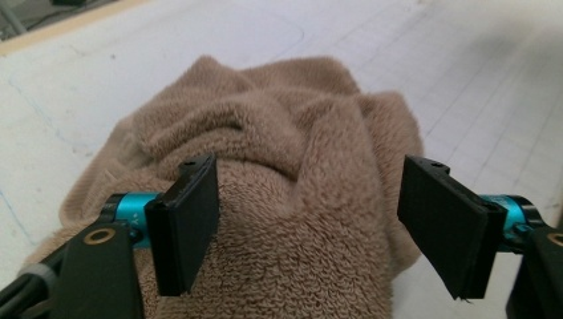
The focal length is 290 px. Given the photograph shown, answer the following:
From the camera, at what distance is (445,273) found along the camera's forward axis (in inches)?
2.96

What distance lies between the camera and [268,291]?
0.08m

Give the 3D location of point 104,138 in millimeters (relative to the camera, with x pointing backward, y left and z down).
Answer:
(-244, 150, -17)

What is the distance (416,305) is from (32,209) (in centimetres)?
25.9

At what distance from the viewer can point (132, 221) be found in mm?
75

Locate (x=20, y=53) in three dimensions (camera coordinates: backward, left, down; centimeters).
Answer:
(-32.5, 29.5, -11.9)

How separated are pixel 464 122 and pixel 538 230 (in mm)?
224

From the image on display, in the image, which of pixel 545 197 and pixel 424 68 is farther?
pixel 424 68

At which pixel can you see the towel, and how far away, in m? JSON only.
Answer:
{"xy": [286, 200], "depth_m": 0.096}

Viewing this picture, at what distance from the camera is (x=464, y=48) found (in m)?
0.34

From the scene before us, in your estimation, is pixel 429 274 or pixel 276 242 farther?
pixel 429 274

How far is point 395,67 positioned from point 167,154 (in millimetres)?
266

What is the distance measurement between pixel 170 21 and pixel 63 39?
0.13m

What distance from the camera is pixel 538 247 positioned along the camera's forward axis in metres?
0.06

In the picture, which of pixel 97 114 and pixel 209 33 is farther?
pixel 209 33

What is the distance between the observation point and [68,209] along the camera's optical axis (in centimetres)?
18.6

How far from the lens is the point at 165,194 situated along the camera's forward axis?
0.237ft

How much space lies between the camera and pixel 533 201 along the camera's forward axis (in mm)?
204
